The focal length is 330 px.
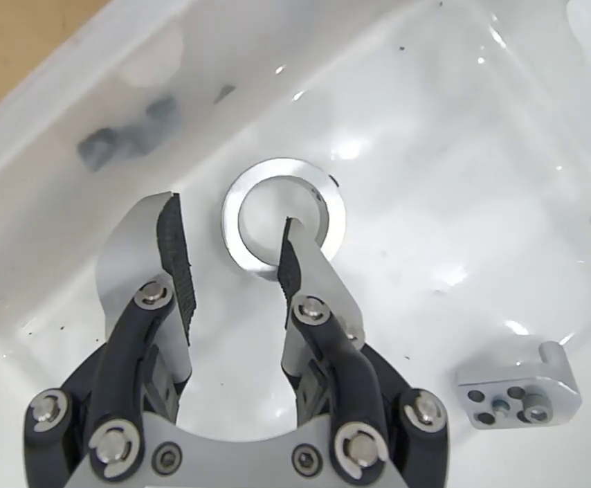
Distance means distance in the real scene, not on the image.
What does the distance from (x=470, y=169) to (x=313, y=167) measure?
6.9 centimetres

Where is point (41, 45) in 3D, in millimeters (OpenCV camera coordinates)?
(-111, -88, 121)

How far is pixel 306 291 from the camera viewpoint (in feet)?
0.328

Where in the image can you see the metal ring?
[282, 169]

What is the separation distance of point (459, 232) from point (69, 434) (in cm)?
15.8

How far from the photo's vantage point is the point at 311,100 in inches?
5.52

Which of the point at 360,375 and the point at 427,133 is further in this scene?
the point at 427,133

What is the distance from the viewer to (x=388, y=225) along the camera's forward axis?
0.152 meters

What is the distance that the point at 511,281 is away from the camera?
6.45 inches

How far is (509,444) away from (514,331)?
2.24 inches

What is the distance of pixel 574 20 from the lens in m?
0.154

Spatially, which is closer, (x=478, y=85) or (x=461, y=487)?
(x=478, y=85)

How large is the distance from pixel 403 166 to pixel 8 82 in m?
0.180

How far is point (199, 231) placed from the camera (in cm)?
13.9

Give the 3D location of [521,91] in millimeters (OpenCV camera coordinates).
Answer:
(98, -67, 154)

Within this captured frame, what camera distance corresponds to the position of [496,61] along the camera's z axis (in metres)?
0.151

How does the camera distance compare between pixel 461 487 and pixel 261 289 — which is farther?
pixel 461 487

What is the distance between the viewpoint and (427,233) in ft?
0.508
